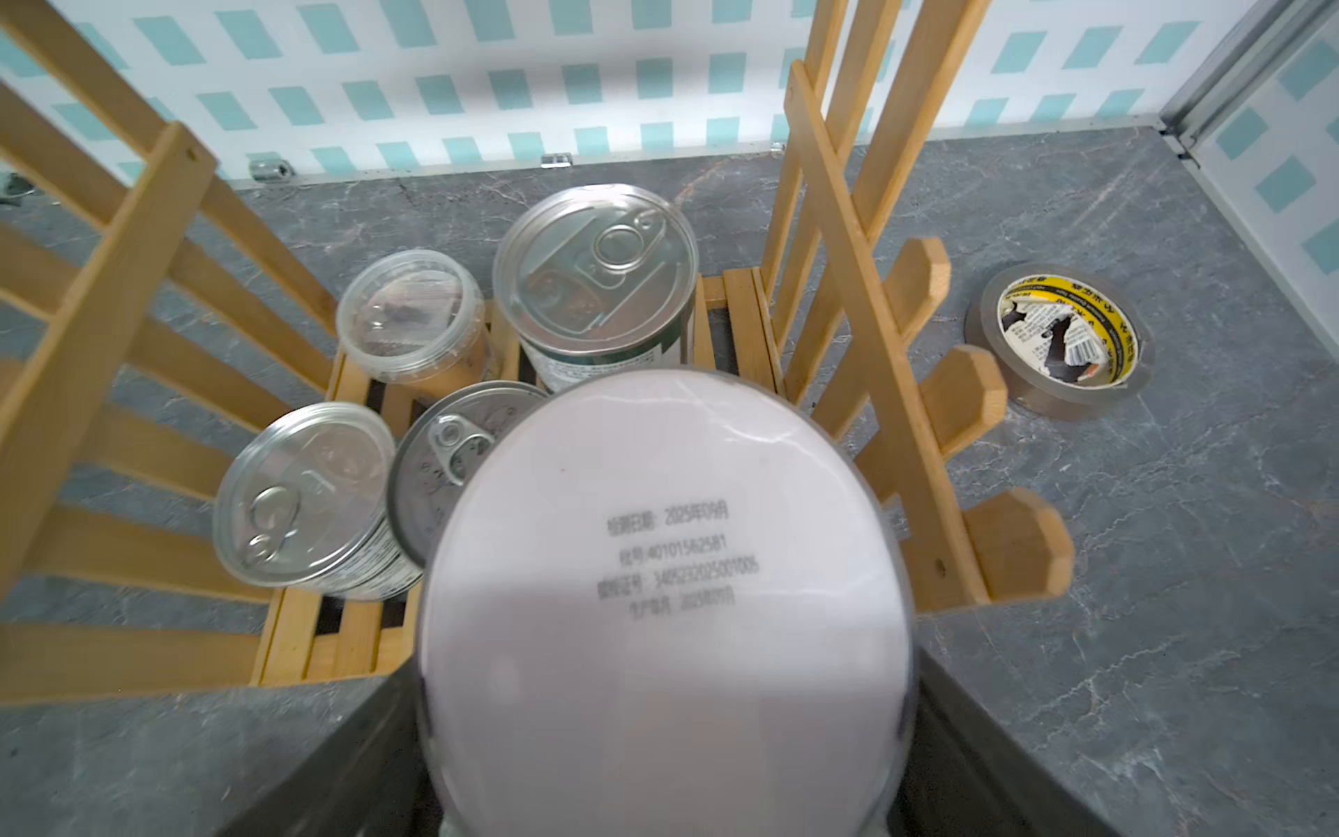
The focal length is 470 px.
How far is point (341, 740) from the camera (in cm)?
6.7
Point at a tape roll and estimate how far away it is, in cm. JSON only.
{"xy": [1067, 335], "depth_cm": 29.6}
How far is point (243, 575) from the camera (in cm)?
18.7
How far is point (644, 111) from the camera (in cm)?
42.2
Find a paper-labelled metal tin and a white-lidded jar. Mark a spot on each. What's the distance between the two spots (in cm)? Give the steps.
Paper-labelled metal tin: at (597, 257), depth ≈ 18.0 cm
White-lidded jar: at (411, 329), depth ≈ 24.0 cm
Gap in the image plane ≈ 10.4 cm
Depth gap = 24.0 - 18.0 = 6.0 cm
Total distance = √(gap in the image plane² + depth gap²) = √(10.4² + 6.0²) = 12.0 cm
